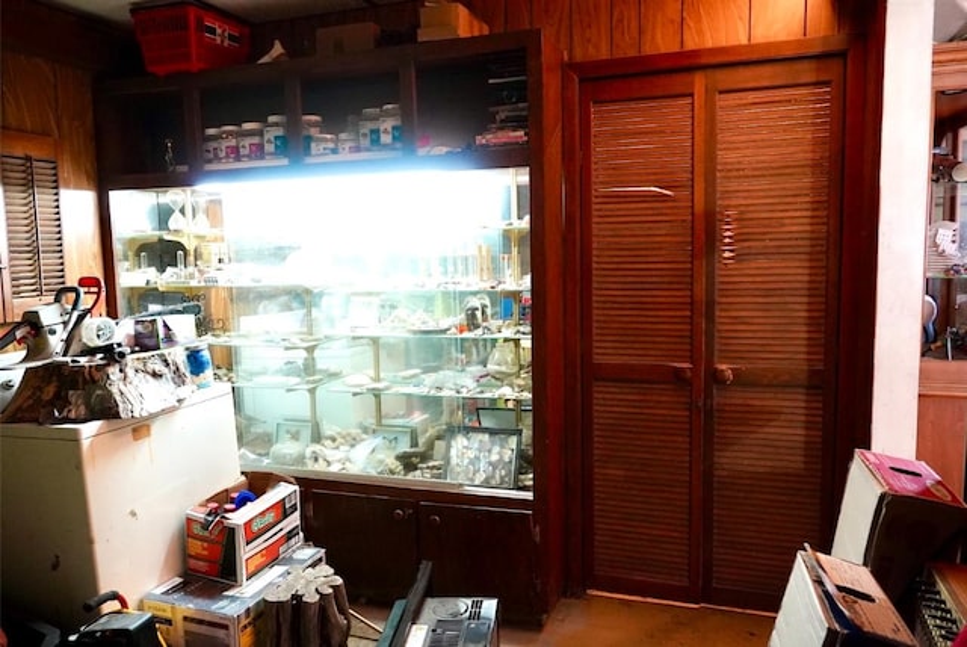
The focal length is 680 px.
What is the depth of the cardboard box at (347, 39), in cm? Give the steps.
Opposite edges: (315, 42), (379, 34)
True size ≈ 25.7 cm
Size in the image = √((379 - 315)² + (42 - 34)²) = 64 px
Distance = focal length · true size / size in the image = 680 · 25.7 / 64 = 273.1 cm
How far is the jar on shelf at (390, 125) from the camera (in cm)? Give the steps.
Opposite edges: (391, 103), (391, 146)
True size ≈ 16.9 cm
Size in the image = 146 - 103 = 43 px
Distance = focal length · true size / size in the image = 680 · 16.9 / 43 = 267.3 cm
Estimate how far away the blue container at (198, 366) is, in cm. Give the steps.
Opposite edges: (195, 345), (205, 388)
True size ≈ 14.0 cm
Size in the image = √((205 - 195)² + (388 - 345)²) = 44 px
Distance = focal length · true size / size in the image = 680 · 14.0 / 44 = 216.4 cm
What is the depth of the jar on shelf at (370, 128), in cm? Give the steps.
Opposite edges: (368, 107), (370, 149)
True size ≈ 16.6 cm
Size in the image = √((370 - 368)² + (149 - 107)²) = 42 px
Distance = focal length · true size / size in the image = 680 · 16.6 / 42 = 268.8 cm
